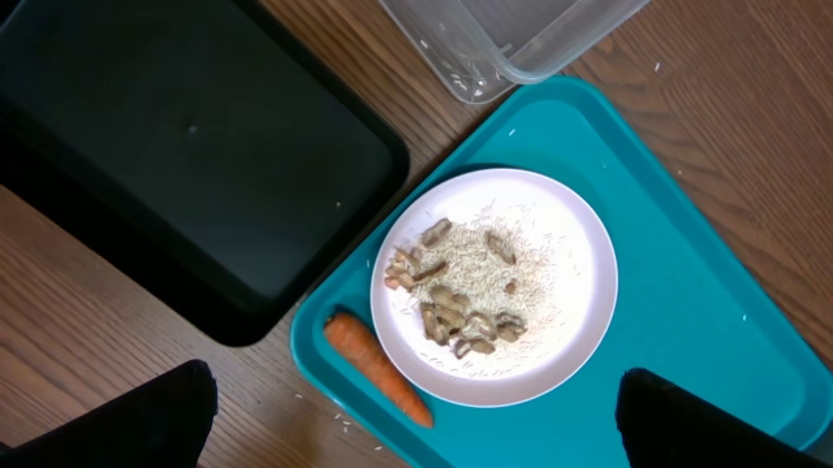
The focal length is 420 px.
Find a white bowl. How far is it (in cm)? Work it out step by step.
Location: (560, 215)
Edges: (371, 287), (616, 287)
Size in pixels = 616 - 371 = 245 px
Physical size ≈ 18.5 cm
Depth = focal length × physical size / size in pixels = 420 × 18.5 / 245 = 31.7 cm
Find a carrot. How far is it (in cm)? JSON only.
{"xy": [348, 336], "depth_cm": 30.2}
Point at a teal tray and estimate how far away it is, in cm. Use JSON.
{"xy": [700, 330], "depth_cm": 35.7}
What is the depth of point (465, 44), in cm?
29.3
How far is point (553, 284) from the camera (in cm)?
33.4
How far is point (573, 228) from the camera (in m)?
0.32
